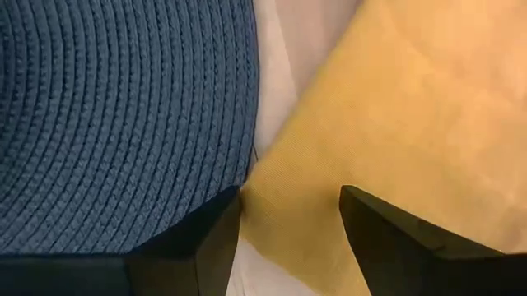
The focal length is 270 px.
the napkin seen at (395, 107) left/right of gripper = right
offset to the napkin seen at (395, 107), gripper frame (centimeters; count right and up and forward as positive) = [5, 3, 2]
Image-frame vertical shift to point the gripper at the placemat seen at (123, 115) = up
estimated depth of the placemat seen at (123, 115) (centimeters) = 12
